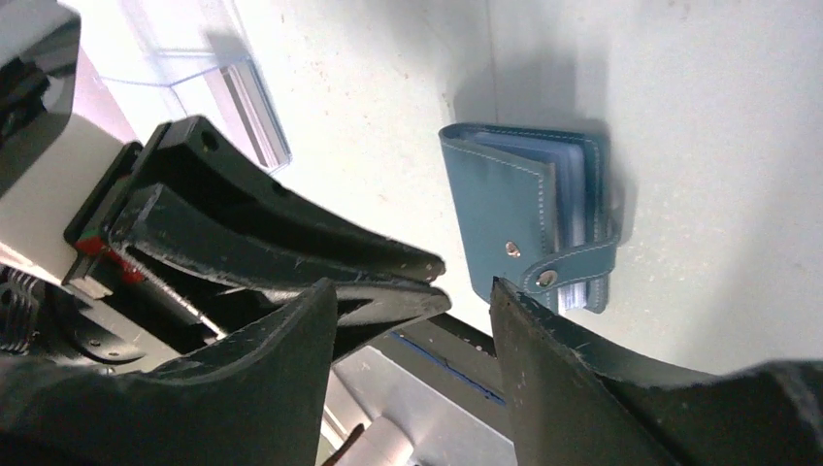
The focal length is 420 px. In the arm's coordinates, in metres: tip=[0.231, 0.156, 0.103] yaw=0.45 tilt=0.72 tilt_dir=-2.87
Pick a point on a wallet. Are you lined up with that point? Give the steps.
Wallet: at (527, 172)
Spot straight below the gripper: (515, 191)
Gap right in the image ≈ 0.004 m
Gap up in the image ≈ 0.013 m
Image right, in the arm's axes = (cos(yaw), sin(yaw)) = (cos(0.45), sin(0.45)) = (0.900, 0.435)
Image up, in the arm's axes = (-sin(yaw), cos(yaw)) = (-0.435, 0.900)
Move = gap right · image right + gap up · image up = 0.004 · (0.900, 0.435) + 0.013 · (-0.435, 0.900) = (-0.002, 0.013) m
Target = tip + move = (0.231, 0.156) + (-0.002, 0.013) = (0.229, 0.169) m
Length of the move = √((-0.002)² + 0.013²) = 0.013 m
Lined up (within 0.02 m)? 0.013 < 0.02, so yes
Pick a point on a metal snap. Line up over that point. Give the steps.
Metal snap: at (546, 277)
Spot straight below the gripper: (515, 191)
Gap right in the image ≈ 0.030 m
Gap up in the image ≈ -0.023 m
Image right, in the arm's axes = (cos(yaw), sin(yaw)) = (cos(0.45), sin(0.45)) = (0.900, 0.435)
Image up, in the arm's axes = (-sin(yaw), cos(yaw)) = (-0.435, 0.900)
Move = gap right · image right + gap up · image up = 0.030 · (0.900, 0.435) + (-0.023) · (-0.435, 0.900) = (0.037, -0.008) m
Target = tip + move = (0.231, 0.156) + (0.037, -0.008) = (0.268, 0.148) m
Length of the move = √(0.037² + (-0.008)²) = 0.038 m
Lined up already (within 0.02 m)? 0.038 ≥ 0.02, so no
